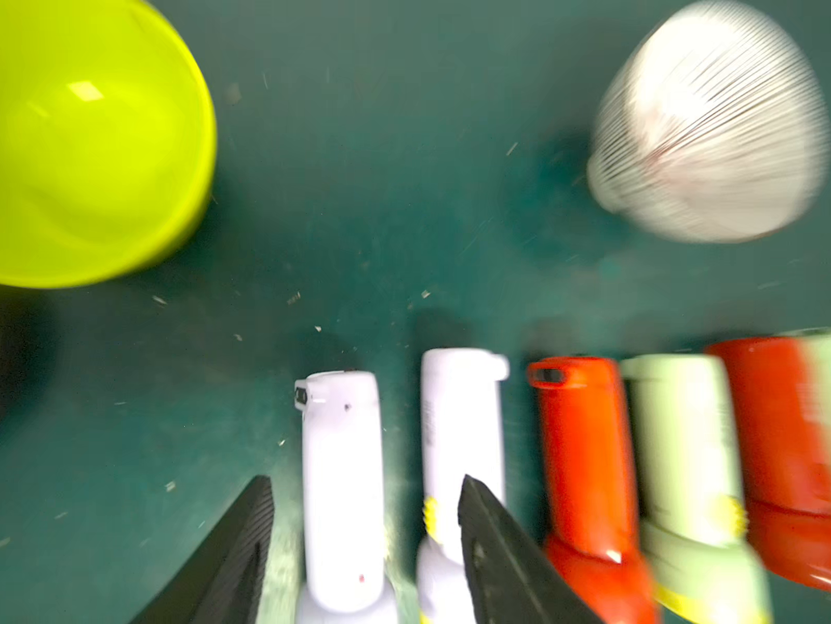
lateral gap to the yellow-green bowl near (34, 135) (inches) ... 5.9 to the left
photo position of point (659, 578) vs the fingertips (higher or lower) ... lower
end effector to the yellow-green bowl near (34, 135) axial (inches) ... 4.3
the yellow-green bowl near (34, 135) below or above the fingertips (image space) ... above
